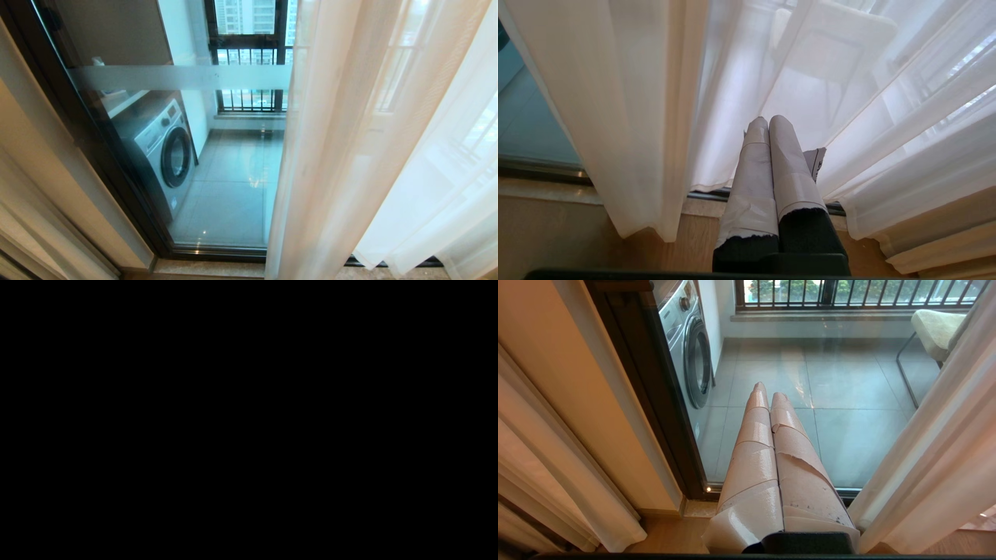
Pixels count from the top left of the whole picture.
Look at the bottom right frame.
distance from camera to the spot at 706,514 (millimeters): 1176
